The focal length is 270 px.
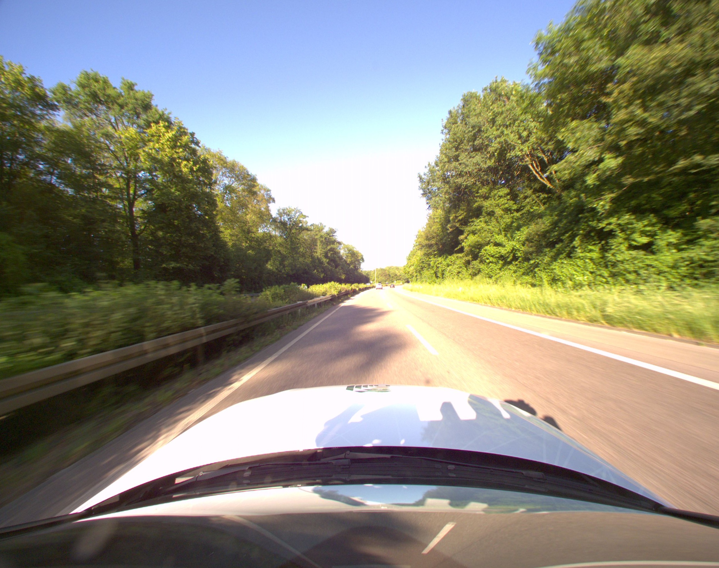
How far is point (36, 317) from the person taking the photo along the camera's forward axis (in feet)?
10.5

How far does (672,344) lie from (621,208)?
8714 millimetres

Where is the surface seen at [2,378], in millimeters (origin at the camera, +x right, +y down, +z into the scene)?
(-3130, 820, 2322)

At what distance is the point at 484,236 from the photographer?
89.2 feet

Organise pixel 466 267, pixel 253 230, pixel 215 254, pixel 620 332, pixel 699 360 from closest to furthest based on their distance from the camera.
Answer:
pixel 699 360
pixel 620 332
pixel 215 254
pixel 466 267
pixel 253 230

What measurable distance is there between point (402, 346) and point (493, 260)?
76.7ft

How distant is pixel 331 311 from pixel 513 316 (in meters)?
9.25

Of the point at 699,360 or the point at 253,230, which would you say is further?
the point at 253,230

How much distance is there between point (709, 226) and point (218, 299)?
1582cm

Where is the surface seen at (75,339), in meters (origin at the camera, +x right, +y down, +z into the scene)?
(-3.32, 0.65, 3.08)

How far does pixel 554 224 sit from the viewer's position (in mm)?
17639

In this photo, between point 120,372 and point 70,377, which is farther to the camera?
point 120,372

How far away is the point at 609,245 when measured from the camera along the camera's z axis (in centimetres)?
1487

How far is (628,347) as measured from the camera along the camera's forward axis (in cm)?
619

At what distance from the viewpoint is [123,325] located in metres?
3.49

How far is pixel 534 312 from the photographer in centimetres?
1319

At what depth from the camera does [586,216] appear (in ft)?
45.9

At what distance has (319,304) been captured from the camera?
19354 mm

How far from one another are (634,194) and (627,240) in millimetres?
1989

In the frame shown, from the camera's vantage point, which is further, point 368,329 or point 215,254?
point 215,254

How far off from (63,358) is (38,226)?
29982 millimetres

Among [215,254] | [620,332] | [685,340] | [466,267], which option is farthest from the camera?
[466,267]

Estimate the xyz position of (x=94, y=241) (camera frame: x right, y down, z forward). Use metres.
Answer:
(-29.74, -4.46, 29.61)
